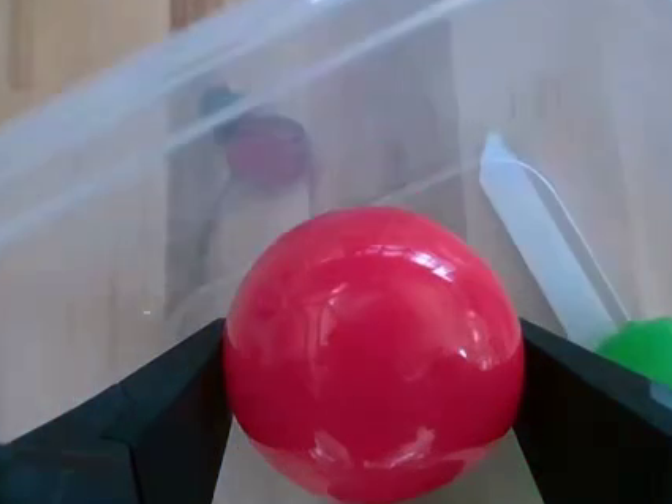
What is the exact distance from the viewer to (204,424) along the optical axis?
0.271 feet

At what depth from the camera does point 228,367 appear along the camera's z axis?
8.6 cm

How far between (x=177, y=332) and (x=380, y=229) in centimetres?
8.9

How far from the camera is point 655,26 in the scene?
14.8 centimetres

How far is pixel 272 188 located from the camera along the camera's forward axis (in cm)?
15.3

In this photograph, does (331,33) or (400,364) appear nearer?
(400,364)

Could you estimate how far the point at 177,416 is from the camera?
2.81 inches

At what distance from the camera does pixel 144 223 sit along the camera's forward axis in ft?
0.511

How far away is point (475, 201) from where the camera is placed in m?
0.146

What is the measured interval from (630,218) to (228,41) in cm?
13.0

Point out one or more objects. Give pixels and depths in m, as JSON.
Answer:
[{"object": "red ball", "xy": [372, 351], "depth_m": 0.076}]

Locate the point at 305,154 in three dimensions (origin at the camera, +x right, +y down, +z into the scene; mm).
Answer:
(-9, -29, 154)

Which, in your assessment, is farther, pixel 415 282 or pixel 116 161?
pixel 116 161

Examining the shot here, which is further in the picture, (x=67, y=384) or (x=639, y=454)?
(x=67, y=384)

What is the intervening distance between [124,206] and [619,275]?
145mm

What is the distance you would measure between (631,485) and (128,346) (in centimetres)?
13.0

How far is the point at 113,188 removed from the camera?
0.521 ft

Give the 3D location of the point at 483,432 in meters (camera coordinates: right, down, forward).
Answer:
(0.023, 0.028, 0.080)
